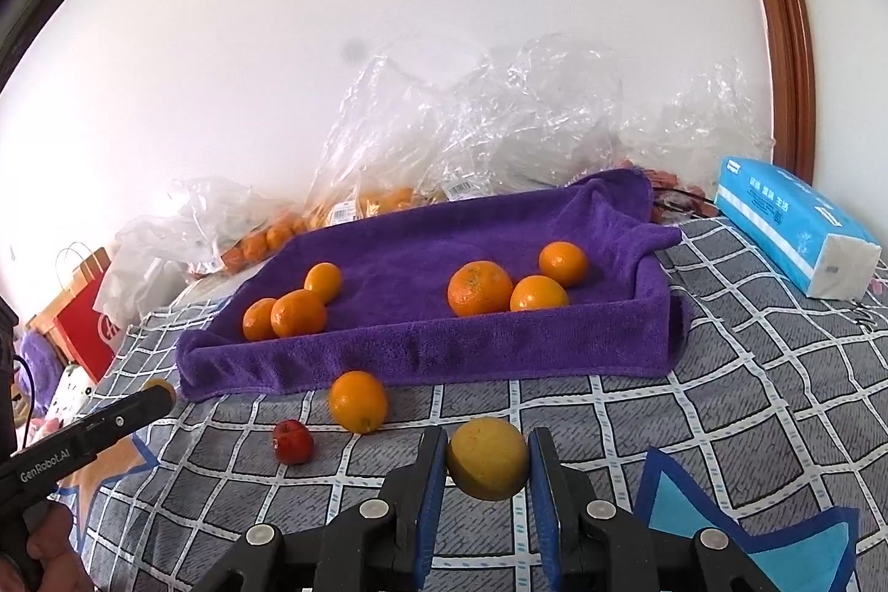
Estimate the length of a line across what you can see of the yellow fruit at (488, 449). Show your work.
True size ≈ 2.5 cm
Edge pixels: (488, 417), (488, 501)
Apparent size = 501 - 417 = 84 px
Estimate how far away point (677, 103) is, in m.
0.371
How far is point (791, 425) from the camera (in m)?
0.123
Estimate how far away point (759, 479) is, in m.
0.122
